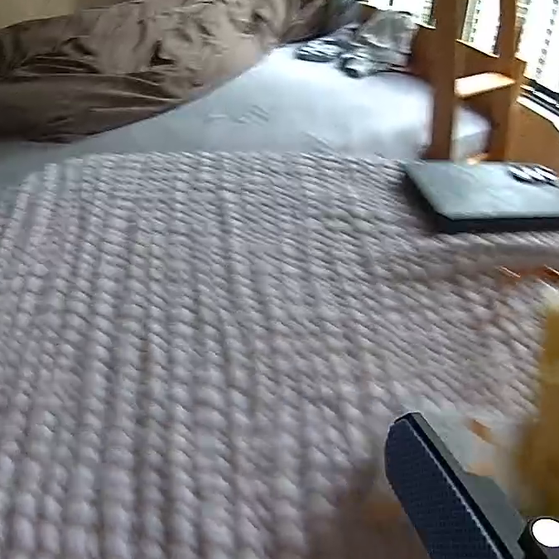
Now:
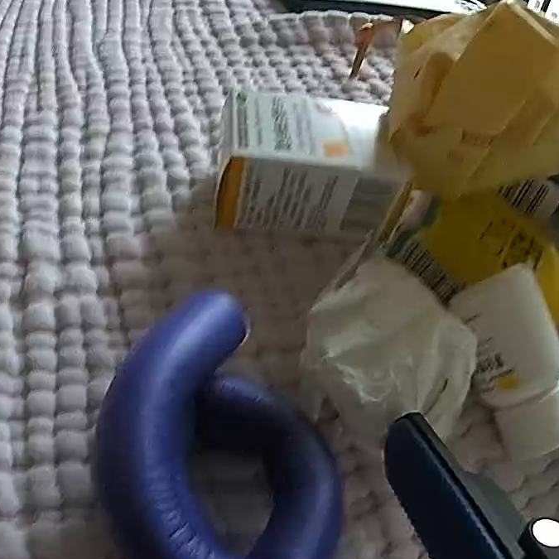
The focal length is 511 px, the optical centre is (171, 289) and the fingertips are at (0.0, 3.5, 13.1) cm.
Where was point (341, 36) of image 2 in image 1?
[480, 267]
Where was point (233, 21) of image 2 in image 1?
[380, 247]
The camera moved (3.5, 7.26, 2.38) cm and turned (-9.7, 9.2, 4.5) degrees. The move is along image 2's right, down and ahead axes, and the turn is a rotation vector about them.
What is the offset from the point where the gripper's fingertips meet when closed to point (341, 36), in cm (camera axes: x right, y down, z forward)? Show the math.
Same point in image 1: (480, 267)
Lens distortion: too large to triangulate
Estimated depth ≈ 25.5 cm
Right of the camera ≈ 9.7 cm
Down from the camera ≈ -14.5 cm
Offset = (right, down, depth) − fingertips = (9.7, -14.5, 25.5) − (0.0, 3.5, 13.1) = (9.7, -18.0, 12.4) cm
Between the fingers? no
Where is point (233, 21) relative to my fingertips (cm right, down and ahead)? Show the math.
Same point in image 1: (380, 247)
Lens distortion: too large to triangulate
Estimated depth ≈ 26.6 cm
Right of the camera ≈ 3.6 cm
Down from the camera ≈ -15.6 cm
Offset = (right, down, depth) − fingertips = (3.6, -15.6, 26.6) − (0.0, 3.5, 13.1) = (3.6, -19.1, 13.5) cm
Between the fingers? no
